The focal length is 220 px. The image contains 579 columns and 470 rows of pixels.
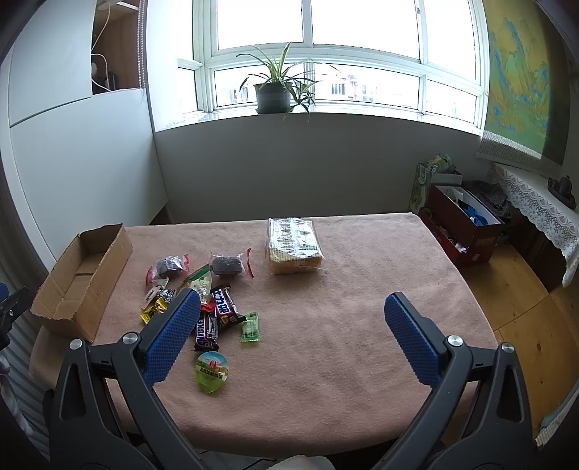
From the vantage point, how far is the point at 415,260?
13.69 inches

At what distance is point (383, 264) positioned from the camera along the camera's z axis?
348mm

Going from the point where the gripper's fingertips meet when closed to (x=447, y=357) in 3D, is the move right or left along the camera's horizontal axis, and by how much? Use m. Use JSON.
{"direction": "right", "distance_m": 0.055}

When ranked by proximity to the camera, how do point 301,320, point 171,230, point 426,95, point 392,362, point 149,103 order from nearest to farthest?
point 392,362 → point 301,320 → point 171,230 → point 149,103 → point 426,95

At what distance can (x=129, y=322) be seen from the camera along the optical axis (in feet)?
0.824

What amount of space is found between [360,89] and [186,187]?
1317 millimetres

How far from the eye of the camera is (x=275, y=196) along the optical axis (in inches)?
35.43

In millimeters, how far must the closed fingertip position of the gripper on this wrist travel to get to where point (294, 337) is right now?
157

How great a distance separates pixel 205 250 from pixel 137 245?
18.0 centimetres

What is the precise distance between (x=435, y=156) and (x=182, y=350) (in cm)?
103.1

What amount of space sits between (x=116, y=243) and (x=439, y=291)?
573mm

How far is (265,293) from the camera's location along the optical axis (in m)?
0.316

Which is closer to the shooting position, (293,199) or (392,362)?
(392,362)

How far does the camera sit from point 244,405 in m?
0.177

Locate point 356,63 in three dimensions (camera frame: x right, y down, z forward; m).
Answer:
(0.454, -1.129, 1.173)

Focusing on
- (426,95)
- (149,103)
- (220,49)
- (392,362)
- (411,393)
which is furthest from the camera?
(426,95)

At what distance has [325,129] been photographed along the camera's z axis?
2.488ft

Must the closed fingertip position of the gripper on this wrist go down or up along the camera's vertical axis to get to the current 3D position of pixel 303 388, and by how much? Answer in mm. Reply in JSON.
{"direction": "down", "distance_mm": 136}

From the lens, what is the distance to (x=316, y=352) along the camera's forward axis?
23.2 centimetres

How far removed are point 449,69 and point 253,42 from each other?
1.533 meters

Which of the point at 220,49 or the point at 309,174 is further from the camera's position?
the point at 220,49

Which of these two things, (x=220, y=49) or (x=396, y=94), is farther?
(x=396, y=94)

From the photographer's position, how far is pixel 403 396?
0.553 feet

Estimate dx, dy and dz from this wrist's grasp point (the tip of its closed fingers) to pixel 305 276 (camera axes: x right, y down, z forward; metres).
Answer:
(0.023, 0.038, 0.212)

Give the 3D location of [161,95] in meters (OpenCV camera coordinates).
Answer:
(-0.556, -0.573, 0.720)

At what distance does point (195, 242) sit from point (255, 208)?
0.526 metres

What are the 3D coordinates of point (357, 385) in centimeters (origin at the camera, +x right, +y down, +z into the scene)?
(7.3, 17.2, 19.1)
